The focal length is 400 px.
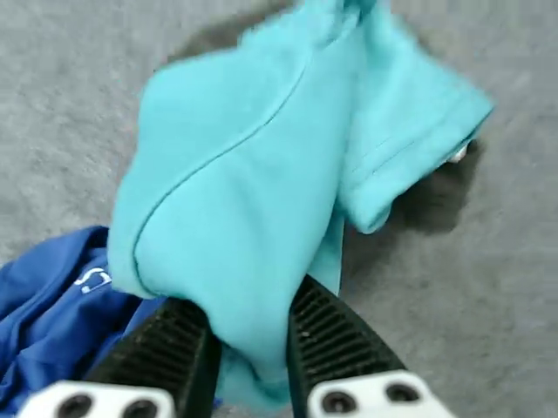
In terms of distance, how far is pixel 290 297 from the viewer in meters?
0.109

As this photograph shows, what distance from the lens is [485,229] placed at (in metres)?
0.236

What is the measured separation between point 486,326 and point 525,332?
0.075ft

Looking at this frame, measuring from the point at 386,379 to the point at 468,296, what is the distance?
0.182 metres

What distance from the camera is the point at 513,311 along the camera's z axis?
0.756ft

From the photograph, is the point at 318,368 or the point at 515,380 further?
the point at 515,380

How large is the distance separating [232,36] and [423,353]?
222 mm

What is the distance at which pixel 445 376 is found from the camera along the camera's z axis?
229 millimetres

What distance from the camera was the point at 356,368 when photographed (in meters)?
0.084

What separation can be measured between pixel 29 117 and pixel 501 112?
0.292 m

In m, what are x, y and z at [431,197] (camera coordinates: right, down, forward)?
(0.098, -0.004, 0.237)

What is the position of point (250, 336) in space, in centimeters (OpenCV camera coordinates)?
(-0.5, 3.5, 10.5)

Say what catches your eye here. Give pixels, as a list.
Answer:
- teal shirt (254, 174)
- hemmed sleeve (418, 131)

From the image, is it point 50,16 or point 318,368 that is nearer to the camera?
point 318,368

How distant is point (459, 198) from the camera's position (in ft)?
0.779

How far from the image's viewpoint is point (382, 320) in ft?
0.763

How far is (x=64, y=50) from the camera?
250mm
